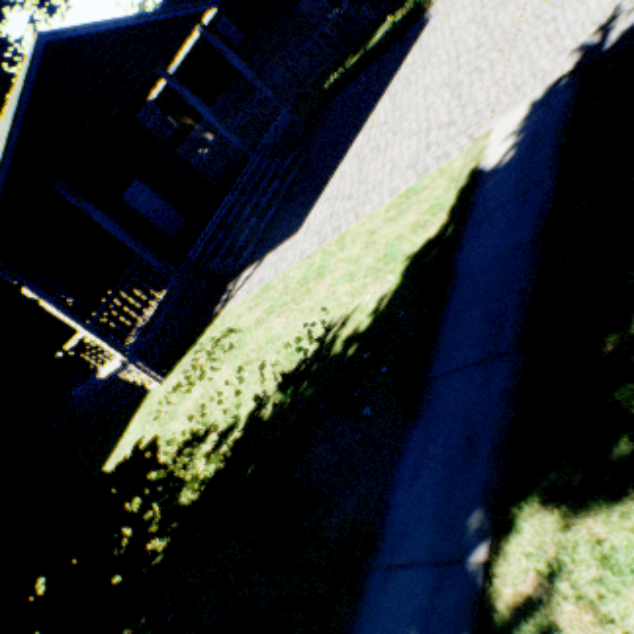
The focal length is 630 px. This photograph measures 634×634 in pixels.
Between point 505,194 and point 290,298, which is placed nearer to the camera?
point 505,194

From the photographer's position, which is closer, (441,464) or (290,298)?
(441,464)

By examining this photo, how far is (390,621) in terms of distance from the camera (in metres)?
4.17

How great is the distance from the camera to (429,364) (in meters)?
5.84

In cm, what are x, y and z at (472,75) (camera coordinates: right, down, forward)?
(263, -409, 1080)

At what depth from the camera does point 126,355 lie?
13.7 meters

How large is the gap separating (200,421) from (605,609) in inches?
304

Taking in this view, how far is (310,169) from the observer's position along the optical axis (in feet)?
54.0

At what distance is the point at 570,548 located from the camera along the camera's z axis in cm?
349

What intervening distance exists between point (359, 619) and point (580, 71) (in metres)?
6.42

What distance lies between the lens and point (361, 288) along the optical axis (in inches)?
340

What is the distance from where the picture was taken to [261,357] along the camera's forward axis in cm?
1004

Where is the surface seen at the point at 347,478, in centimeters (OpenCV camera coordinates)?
(28, 154, 590)

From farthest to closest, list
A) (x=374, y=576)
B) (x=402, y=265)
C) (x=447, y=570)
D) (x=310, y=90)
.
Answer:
(x=310, y=90) → (x=402, y=265) → (x=374, y=576) → (x=447, y=570)

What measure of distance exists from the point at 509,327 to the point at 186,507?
521 centimetres

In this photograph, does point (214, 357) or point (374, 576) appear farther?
point (214, 357)

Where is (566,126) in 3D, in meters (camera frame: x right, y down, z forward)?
(2.65, -2.02, 6.77)

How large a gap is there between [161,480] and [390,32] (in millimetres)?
17779

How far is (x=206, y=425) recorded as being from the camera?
9900 mm

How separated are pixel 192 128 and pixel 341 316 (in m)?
31.2

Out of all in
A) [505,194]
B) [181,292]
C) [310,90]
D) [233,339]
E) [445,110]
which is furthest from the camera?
[310,90]

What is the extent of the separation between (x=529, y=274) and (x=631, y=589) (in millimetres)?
3007

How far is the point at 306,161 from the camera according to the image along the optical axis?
17444 mm
